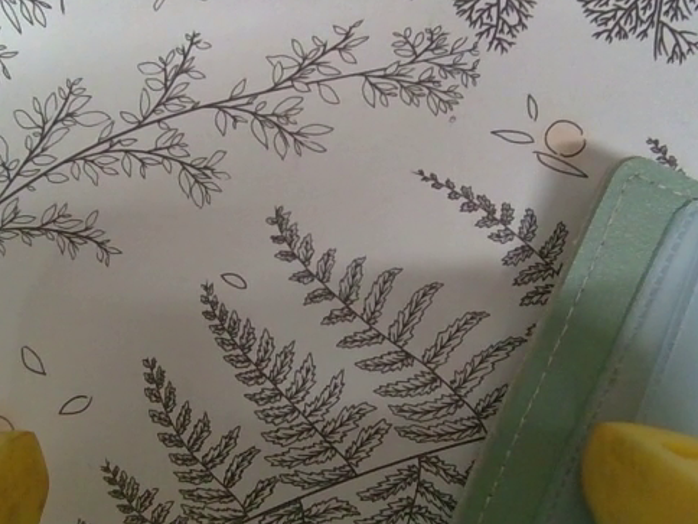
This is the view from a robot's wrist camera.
<question>Which gripper-frame move puts the fingers right at the pale sage-green wallet?</question>
<answer>5.5 cm to the right, then 1.9 cm up, then 0.8 cm forward</answer>
